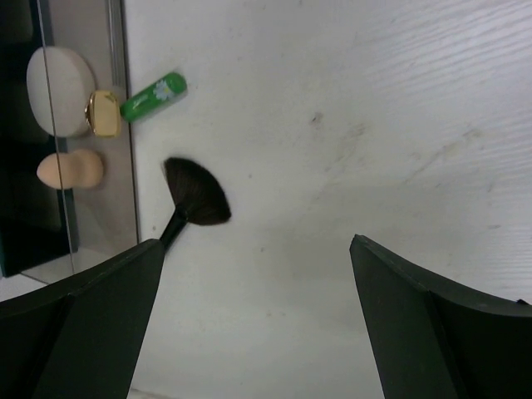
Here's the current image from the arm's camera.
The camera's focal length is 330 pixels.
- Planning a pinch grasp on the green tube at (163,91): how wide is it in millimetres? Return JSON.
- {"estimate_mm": 19}
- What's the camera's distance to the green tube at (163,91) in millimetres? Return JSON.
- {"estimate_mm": 270}
